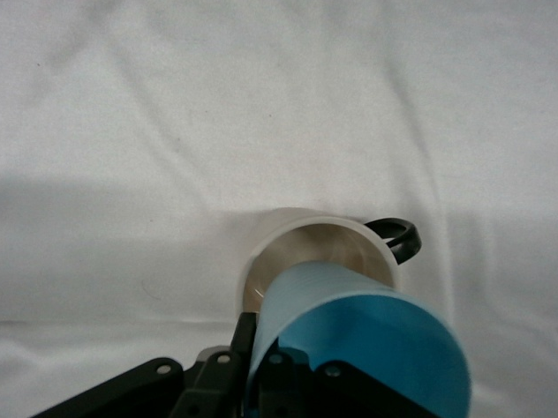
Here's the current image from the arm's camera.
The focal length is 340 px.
closer one? the blue cup @ (x=365, y=337) / the surface at (x=337, y=75) blue cup @ (x=365, y=337)
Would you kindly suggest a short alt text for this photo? Gripper holding a cup near a mug
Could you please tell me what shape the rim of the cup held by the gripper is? Round
How far away does the surface at (x=486, y=137) sit from the point where this was shot, in inches? 11.1
the depth at the surface at (x=491, y=159), in inches? 11.2
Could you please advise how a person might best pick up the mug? By its black handle
how far the surface at (x=403, y=79) from the blue cup @ (x=365, y=337)
Report lengths in inches. 7.8
